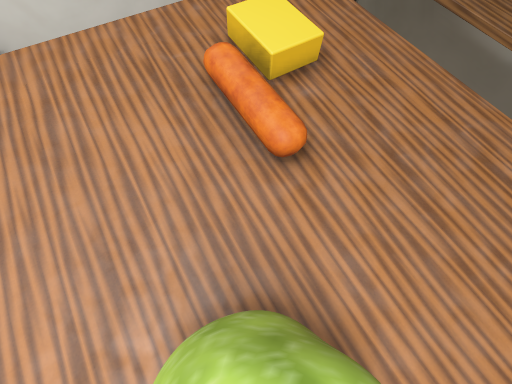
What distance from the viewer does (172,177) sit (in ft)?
1.388

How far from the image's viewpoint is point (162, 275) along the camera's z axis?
1.169 ft

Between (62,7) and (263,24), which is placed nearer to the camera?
(263,24)

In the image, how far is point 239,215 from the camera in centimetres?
39.9

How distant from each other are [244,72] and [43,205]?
36.0 centimetres

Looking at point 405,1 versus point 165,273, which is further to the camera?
point 405,1

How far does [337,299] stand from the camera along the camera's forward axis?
1.152 feet

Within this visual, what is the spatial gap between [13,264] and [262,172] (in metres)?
0.354

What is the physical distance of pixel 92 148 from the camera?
0.442 m

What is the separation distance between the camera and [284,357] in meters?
0.195

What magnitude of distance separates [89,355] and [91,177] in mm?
240

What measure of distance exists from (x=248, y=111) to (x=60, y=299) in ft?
1.167

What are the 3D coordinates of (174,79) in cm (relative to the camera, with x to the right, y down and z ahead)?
(-15.3, -21.2, 51.9)

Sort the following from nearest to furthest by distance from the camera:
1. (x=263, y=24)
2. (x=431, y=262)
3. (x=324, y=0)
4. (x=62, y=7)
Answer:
1. (x=431, y=262)
2. (x=263, y=24)
3. (x=324, y=0)
4. (x=62, y=7)

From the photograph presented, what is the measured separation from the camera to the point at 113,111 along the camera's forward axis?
18.83 inches

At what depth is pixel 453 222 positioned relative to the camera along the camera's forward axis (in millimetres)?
406

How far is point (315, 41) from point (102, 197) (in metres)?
0.452

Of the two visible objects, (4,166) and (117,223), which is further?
(4,166)

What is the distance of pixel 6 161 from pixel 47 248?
17.2 centimetres

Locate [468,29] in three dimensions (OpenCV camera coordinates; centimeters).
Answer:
(106.3, -81.3, 138.1)

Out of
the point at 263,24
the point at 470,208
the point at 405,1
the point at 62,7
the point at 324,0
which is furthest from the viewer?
the point at 405,1

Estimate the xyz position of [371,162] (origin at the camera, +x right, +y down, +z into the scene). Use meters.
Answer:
(0.188, -0.048, 0.450)

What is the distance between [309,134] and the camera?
471 millimetres
